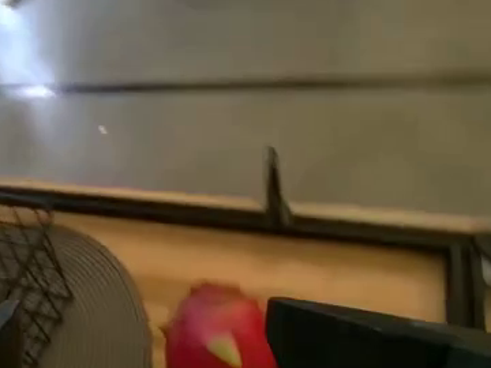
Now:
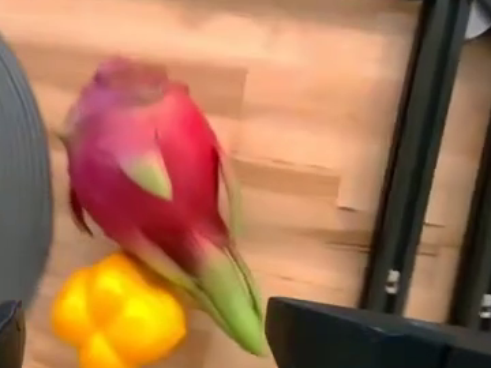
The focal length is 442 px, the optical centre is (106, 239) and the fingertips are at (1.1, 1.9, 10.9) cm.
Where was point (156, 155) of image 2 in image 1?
[230, 336]
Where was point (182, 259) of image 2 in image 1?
out of view
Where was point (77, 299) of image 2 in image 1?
out of view
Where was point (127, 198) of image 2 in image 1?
out of view
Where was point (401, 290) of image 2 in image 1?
out of view
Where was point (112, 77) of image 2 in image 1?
[201, 289]
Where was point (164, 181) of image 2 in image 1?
[235, 354]
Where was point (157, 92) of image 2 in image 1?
[232, 298]
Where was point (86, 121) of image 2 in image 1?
[181, 318]
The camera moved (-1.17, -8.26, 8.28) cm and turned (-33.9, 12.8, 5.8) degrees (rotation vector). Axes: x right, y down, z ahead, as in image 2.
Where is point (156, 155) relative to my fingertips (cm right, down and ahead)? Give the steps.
Match in image 1: (230, 336)
Lens distortion: small
Without the rotation = (230, 336) rotated by (33.9, -12.8, -5.8) degrees = (125, 57)
Shift in y = 57 - 155 = -98 px
Pixels from centre = 57 - 239 = -182 px
Depth = (focal length * move down - pixels from centre * move ahead) / shift = (442 * (-8.26) - (-182) * 8.28) / (-98) = (-3650.92 - (-1506.96)) / (-98) = -2143.96 / (-98) = 21.9 cm
Right of the camera = (x - centre x) * depth / focal length = (156 - 106) * 21.9 / 442 = 2.5 cm
Down from the camera = (y - centre y) * depth / focal length = (155 - 239) * 21.9 / 442 = -4.2 cm
From the fingertips = (right, down, depth) - fingertips = (2.5, -4.2, 21.9) - (1.1, 1.9, 10.9) = (1.4, -6.1, 11.0) cm
Would the fingertips close on that exact spot? no
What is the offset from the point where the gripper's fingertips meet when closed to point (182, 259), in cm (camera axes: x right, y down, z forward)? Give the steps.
Match in image 1: out of view, so can't triangulate
Estimated depth ~ 24.4 cm
Right of the camera = (x - centre x) * depth / focal length = (182 - 106) * 24.4 / 442 = 4.2 cm
Down from the camera = (y - centre y) * depth / focal length = (259 - 239) * 24.4 / 442 = 1.1 cm
From the fingertips = (right, down, depth) - fingertips = (4.2, 1.1, 24.4) - (1.1, 1.9, 10.9) = (3.1, -0.8, 13.5) cm
Would the fingertips close on that exact spot? no
